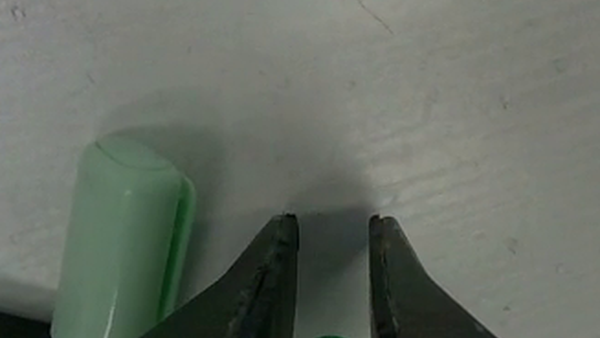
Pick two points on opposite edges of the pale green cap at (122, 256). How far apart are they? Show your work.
True size ≈ 2.1 cm
Opposite edges: (64, 247), (182, 266)
Size in pixels = √((182 − 64)² + (266 − 247)²) = 120 px
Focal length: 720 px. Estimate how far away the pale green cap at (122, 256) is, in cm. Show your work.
Depth = focal length × true size / size in pixels = 720 × 2.1 / 120 = 12.6 cm
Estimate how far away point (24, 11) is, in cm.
13.2
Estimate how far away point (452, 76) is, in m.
0.153
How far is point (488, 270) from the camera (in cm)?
16.4
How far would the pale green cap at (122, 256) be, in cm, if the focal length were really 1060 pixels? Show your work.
Depth = focal length × true size / size in pixels = 1060 × 2.1 / 120 = 18.6 cm
